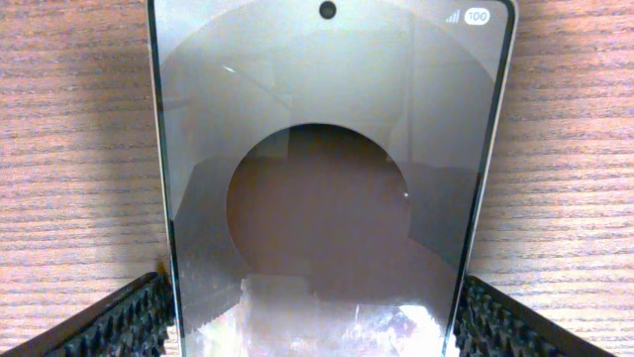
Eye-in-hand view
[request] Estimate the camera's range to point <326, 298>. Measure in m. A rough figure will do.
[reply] 0.09 metres.
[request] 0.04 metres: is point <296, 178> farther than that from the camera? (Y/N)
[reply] Y.
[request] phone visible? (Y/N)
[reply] Y.
